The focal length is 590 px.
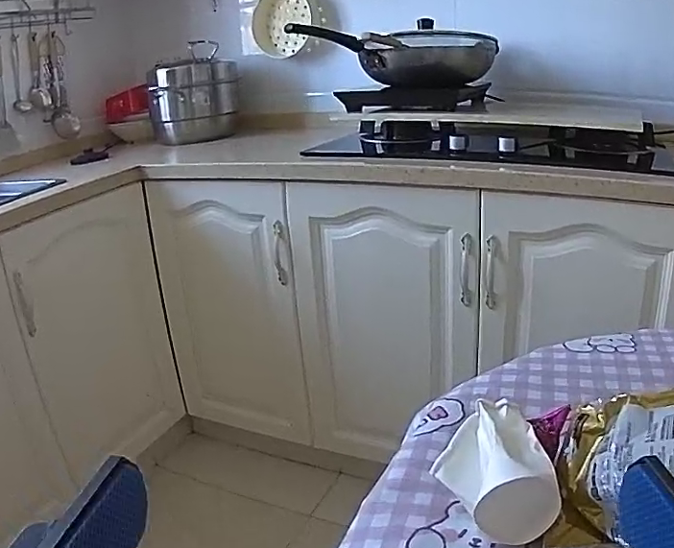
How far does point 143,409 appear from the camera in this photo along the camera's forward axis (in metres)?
1.442

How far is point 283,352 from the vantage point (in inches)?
53.82

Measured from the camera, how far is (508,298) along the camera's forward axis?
3.503 feet

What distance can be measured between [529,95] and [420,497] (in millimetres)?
1298

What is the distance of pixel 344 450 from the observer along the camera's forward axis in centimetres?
139.2

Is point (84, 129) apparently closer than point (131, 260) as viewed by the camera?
No

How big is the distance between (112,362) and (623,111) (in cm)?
134.8

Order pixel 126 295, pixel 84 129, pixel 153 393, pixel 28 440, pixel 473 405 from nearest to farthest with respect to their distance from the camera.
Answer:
pixel 473 405
pixel 28 440
pixel 126 295
pixel 153 393
pixel 84 129

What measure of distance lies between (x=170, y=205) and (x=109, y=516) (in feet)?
4.354

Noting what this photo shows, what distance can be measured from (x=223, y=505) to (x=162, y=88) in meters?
1.134

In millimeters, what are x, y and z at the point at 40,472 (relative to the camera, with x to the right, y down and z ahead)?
(-660, 427, 1140)

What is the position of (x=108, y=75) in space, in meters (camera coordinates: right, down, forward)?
(-0.789, -0.682, 1.858)

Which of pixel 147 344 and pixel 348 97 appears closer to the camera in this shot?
pixel 348 97

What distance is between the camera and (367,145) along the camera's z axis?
4.227ft

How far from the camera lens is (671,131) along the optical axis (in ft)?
4.138

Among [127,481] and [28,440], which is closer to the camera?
[127,481]

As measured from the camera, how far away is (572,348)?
0.555m

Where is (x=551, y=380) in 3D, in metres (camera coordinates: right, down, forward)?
(0.193, 0.096, 0.506)

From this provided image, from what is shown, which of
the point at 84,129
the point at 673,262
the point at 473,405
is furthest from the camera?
the point at 84,129

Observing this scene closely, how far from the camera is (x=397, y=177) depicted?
107.8 centimetres

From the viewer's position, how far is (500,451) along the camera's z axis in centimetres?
33.3

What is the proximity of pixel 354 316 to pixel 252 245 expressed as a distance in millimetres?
275

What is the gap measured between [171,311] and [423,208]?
74.5 centimetres
